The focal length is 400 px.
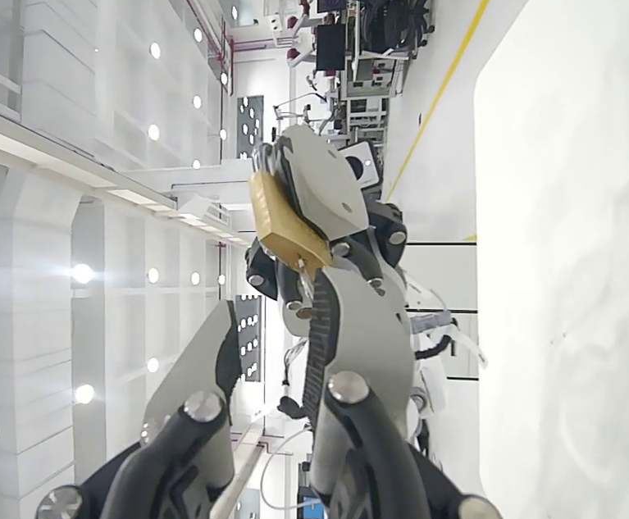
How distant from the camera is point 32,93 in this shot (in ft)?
13.71

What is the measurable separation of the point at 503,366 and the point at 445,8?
3973mm

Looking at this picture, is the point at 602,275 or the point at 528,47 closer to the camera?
the point at 602,275

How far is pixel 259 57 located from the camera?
23.882 feet

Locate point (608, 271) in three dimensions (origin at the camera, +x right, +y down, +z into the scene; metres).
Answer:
(0.225, 0.011, 0.328)

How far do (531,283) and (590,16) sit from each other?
24.5 cm

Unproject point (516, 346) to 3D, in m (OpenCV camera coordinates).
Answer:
(0.237, 0.103, 0.483)

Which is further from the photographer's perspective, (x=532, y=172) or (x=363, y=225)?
(x=532, y=172)

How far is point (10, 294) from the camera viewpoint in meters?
3.57

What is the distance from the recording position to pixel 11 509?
10.779 ft

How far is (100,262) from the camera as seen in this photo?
458.5cm

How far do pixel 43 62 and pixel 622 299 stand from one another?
18.460 feet

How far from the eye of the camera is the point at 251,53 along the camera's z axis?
7.32 m

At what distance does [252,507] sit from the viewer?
5.73m

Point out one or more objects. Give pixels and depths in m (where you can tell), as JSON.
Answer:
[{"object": "key", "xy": [305, 275]}, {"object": "lock", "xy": [284, 225], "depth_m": 0.157}]

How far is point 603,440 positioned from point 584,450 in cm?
3.1

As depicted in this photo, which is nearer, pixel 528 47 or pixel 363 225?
pixel 363 225

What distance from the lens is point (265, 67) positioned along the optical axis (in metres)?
7.25
